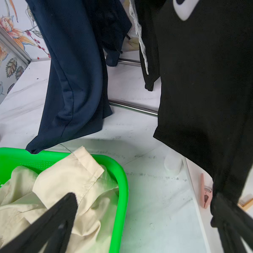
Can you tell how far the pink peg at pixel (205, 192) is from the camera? 10.4 inches
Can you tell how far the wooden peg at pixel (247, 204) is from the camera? 9.2 inches
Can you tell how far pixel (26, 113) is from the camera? 22.0 inches
